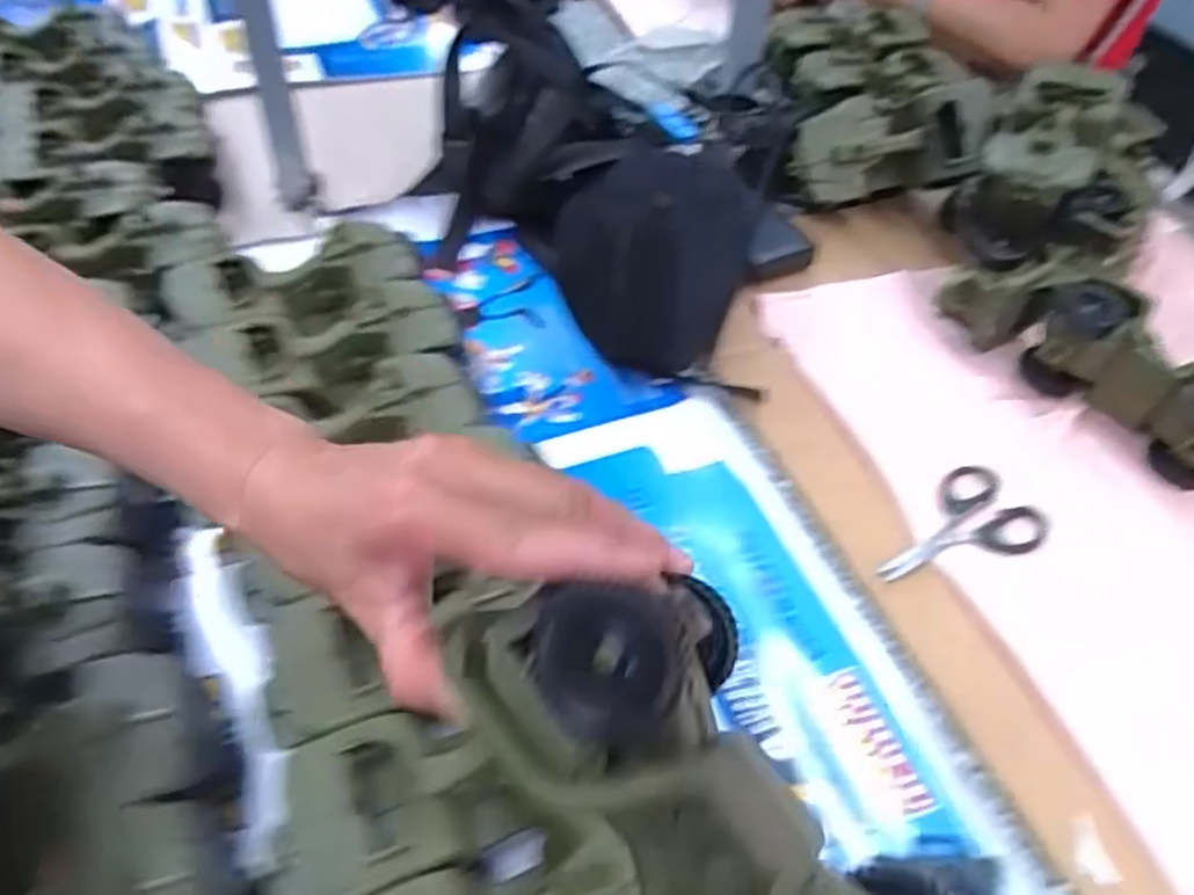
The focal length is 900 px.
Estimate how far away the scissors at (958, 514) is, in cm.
60.7
